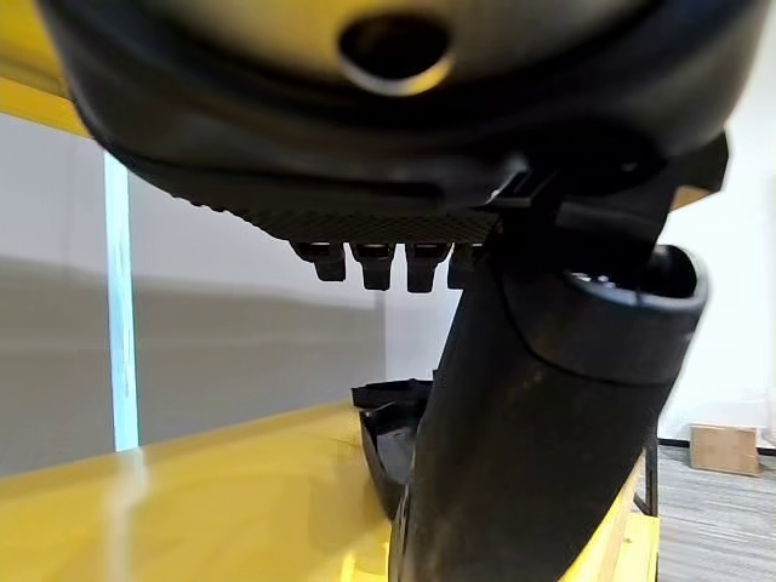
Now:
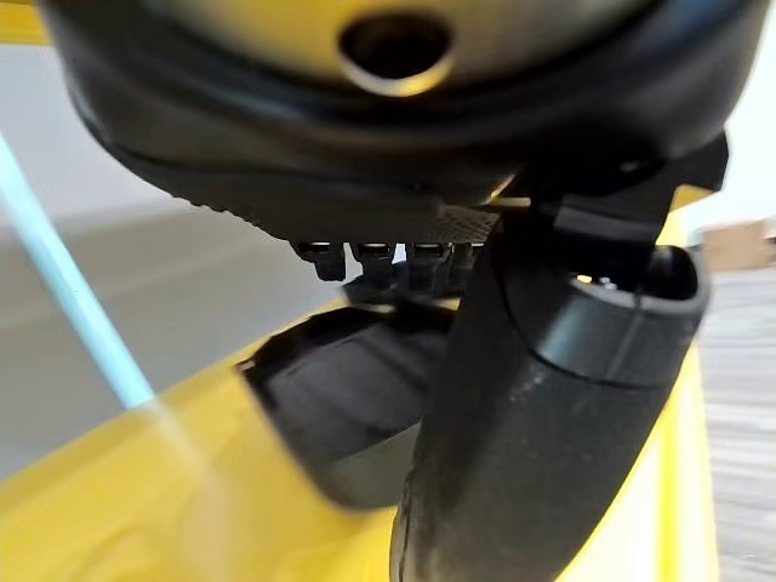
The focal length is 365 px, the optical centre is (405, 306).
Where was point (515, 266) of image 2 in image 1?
on the gripper
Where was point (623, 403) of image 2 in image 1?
on the gripper
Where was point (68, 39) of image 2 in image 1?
on the gripper
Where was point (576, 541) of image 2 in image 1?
on the gripper
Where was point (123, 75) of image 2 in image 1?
on the gripper
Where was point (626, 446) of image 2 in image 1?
on the gripper
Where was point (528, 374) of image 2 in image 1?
on the gripper
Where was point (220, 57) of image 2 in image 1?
on the gripper
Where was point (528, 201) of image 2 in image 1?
on the gripper
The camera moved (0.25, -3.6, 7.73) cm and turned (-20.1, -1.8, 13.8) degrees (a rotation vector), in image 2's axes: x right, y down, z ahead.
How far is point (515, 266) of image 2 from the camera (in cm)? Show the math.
Same point in image 1: it moves with the camera, so can't triangulate
Estimated depth ≈ 6.2 cm
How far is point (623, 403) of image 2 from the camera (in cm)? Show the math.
Same point in image 1: it moves with the camera, so can't triangulate
Estimated depth ≈ 6.3 cm
